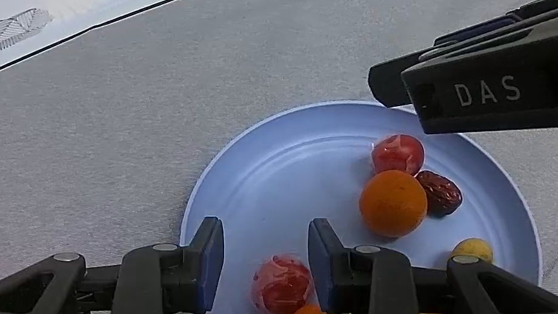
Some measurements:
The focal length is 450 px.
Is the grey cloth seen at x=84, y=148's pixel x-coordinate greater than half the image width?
No.
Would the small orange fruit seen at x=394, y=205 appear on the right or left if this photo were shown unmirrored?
Right.
